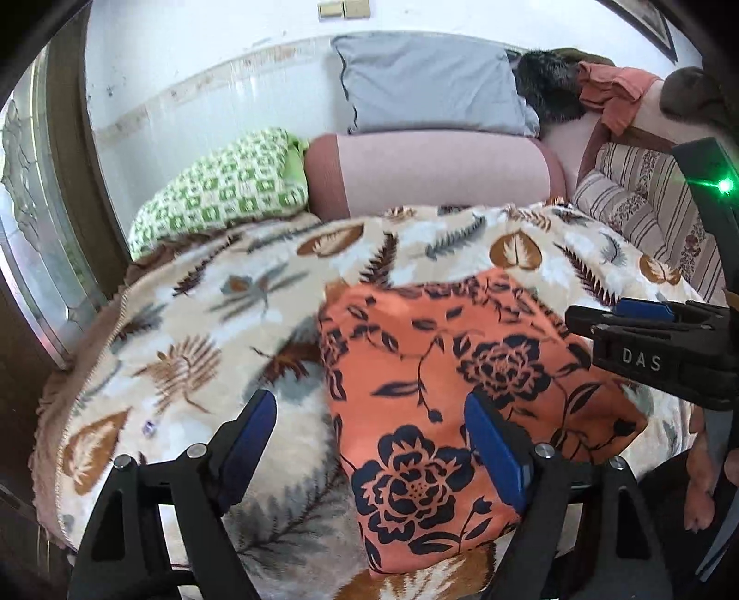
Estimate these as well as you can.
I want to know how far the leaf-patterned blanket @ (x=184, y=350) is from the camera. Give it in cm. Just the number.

33.7

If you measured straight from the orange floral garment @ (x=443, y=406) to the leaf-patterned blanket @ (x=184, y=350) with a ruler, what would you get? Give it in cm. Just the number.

34.5

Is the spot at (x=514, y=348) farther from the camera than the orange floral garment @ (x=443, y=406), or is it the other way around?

spot at (x=514, y=348)

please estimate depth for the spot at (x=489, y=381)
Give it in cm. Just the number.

20.9

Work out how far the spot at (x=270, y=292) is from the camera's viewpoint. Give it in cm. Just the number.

43.4

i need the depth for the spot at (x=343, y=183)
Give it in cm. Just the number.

66.2

